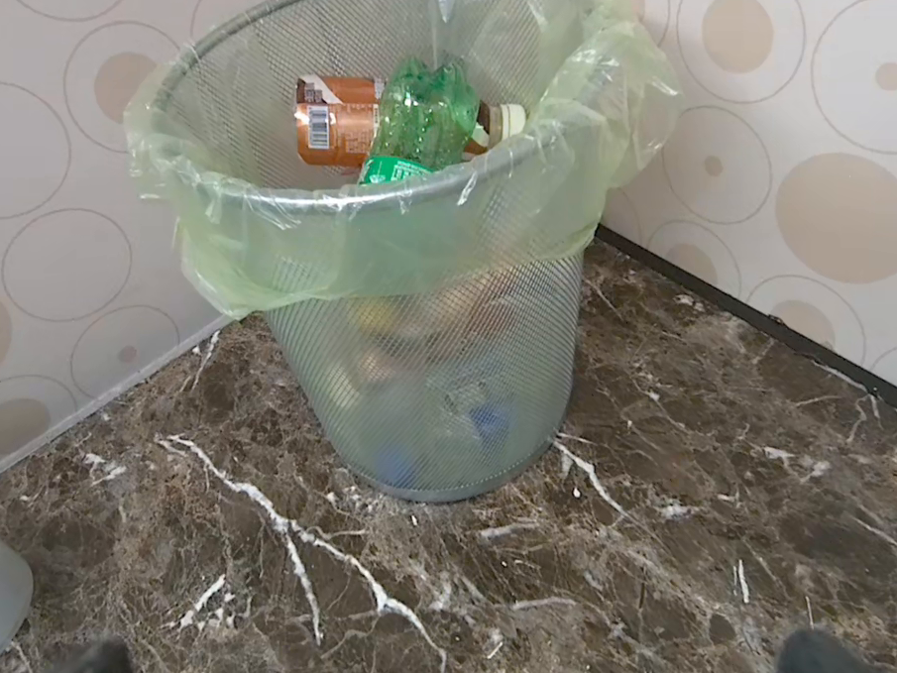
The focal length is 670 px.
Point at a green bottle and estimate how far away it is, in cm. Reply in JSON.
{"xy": [427, 108], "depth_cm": 44.4}
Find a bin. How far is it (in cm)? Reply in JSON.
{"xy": [413, 285], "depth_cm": 33.1}
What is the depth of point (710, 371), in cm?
55.0
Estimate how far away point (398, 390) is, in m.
0.43
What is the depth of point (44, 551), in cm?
51.0
